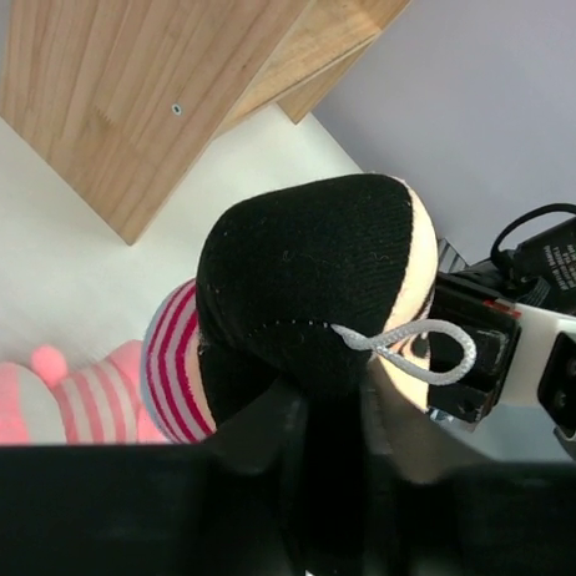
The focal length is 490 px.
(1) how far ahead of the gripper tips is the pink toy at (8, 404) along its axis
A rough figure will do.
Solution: Approximately 9 cm.
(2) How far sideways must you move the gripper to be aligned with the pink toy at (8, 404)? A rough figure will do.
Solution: 25 cm left, approximately.
